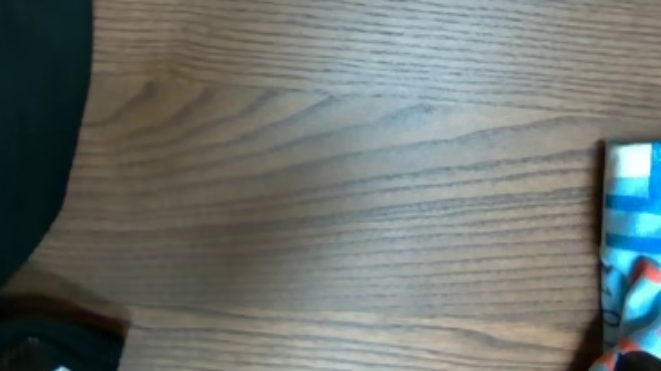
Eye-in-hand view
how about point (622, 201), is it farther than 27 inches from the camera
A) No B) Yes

A

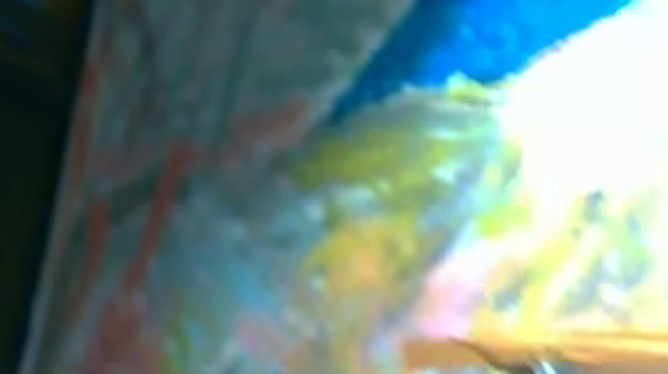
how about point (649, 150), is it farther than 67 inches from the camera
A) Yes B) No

B

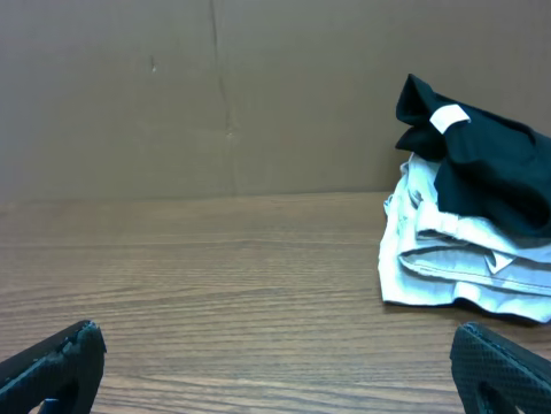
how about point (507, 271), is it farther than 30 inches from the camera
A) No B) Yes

A

